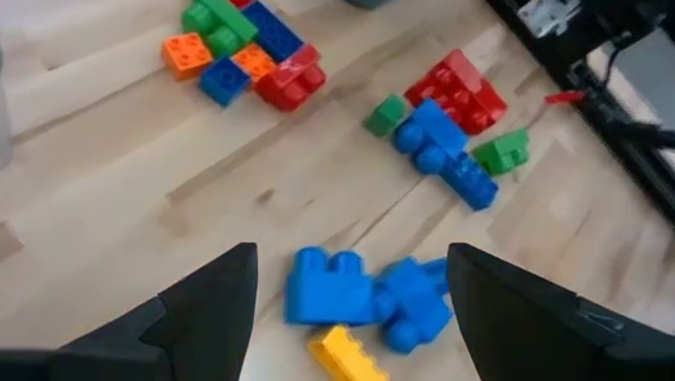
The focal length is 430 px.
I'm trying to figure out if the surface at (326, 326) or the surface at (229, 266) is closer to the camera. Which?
The surface at (229, 266) sits closer.
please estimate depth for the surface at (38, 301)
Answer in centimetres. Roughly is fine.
About 27 cm from the camera.
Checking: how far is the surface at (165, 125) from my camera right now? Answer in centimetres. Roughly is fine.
35 cm or so.
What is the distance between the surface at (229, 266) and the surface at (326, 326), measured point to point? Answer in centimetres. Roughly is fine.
That's roughly 27 cm.
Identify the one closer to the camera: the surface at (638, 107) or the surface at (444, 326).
the surface at (444, 326)
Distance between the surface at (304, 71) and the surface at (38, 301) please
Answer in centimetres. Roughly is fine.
About 28 cm, straight-line.
